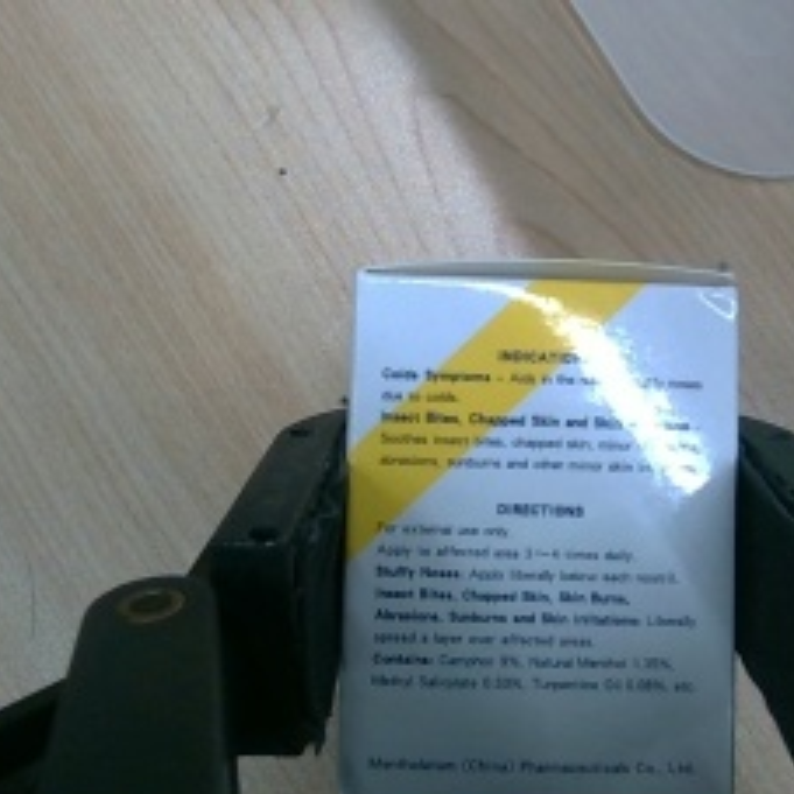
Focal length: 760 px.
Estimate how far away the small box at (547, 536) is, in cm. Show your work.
Physical size ≈ 4.3 cm
Edge pixels: (349, 534), (731, 538)
Size in pixels = √((731 − 349)² + (538 − 534)²) = 382 px
Depth = focal length × physical size ÷ size in pixels = 760 × 4.3 ÷ 382 = 8.6 cm
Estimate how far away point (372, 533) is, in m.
0.09
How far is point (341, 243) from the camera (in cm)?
13.3
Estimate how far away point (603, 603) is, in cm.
8.5
